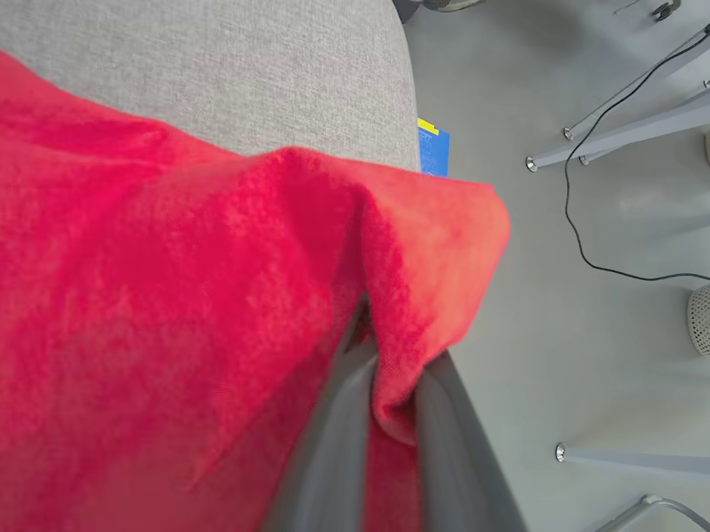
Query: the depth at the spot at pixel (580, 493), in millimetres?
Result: Roughly 831 millimetres from the viewpoint.
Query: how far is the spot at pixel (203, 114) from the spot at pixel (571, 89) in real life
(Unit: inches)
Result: Just about 50.8 inches.
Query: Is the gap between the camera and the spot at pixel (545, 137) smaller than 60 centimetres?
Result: No
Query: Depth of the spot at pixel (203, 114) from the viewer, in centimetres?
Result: 17.4 centimetres, roughly.
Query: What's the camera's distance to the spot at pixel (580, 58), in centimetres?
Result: Close to 114.6 centimetres.
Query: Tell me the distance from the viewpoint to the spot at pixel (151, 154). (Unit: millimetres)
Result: About 153 millimetres from the camera.
